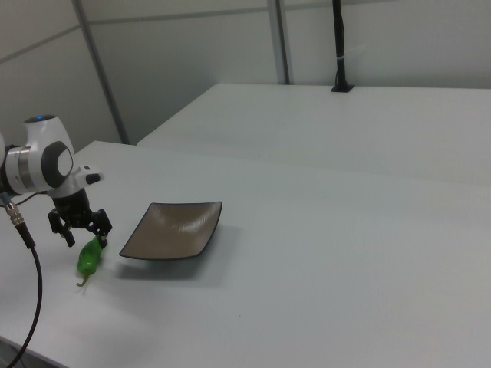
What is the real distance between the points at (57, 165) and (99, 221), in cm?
21.0
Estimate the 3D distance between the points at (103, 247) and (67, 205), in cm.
14.7
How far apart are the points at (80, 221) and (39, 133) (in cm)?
24.8
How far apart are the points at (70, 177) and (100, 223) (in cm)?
13.4
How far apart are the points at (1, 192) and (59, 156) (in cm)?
13.6
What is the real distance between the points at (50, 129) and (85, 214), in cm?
22.9
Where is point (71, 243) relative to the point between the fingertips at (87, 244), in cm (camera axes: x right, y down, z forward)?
-4.3, -0.3, 0.6
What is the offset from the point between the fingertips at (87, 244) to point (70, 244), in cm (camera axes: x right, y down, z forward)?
-4.4, -0.2, 0.3
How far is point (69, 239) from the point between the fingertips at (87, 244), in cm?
4.8
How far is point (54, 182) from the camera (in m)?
0.947
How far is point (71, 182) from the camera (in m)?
1.051
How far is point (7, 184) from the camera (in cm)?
92.9
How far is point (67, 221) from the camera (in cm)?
112.3
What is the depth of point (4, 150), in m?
0.750
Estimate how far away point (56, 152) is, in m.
0.952
